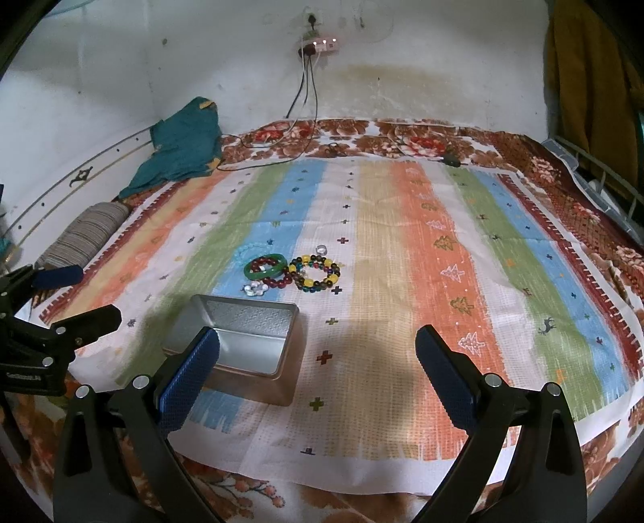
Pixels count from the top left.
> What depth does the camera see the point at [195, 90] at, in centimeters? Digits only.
93.5
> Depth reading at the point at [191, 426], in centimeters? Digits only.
19.5
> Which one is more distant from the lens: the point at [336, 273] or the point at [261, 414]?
point at [336, 273]
